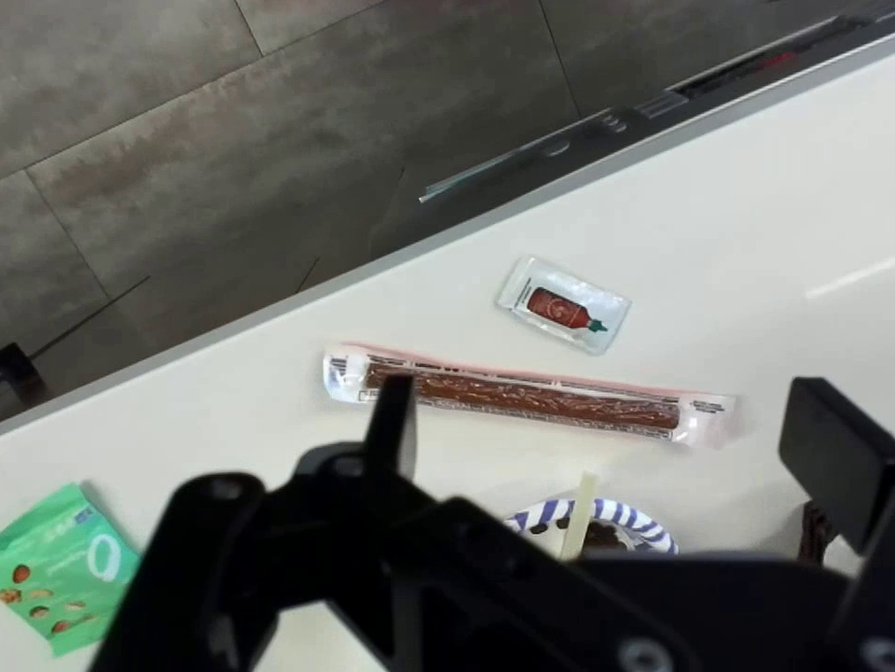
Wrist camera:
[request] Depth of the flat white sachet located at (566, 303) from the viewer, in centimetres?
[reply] 40.5 centimetres
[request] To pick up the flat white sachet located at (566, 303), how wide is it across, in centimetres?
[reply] 3.8 centimetres
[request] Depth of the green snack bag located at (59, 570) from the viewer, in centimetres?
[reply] 42.8 centimetres
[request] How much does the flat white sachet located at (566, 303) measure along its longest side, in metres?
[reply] 0.075 metres
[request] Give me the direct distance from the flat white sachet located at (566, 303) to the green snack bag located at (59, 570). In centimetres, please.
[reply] 35.6 centimetres
